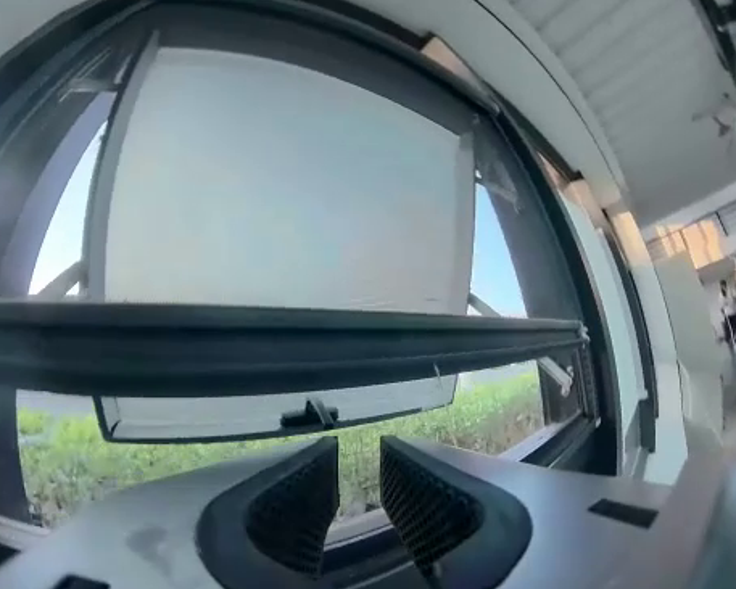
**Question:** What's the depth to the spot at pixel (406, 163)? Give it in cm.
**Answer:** 55.7 cm

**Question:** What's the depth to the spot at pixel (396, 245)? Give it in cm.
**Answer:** 54.8 cm

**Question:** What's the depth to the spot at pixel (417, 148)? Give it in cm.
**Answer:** 57.3 cm

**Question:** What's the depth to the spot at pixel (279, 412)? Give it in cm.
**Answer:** 41.8 cm

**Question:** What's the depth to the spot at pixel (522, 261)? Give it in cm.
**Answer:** 51.9 cm

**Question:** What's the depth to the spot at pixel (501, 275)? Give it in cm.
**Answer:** 56.9 cm

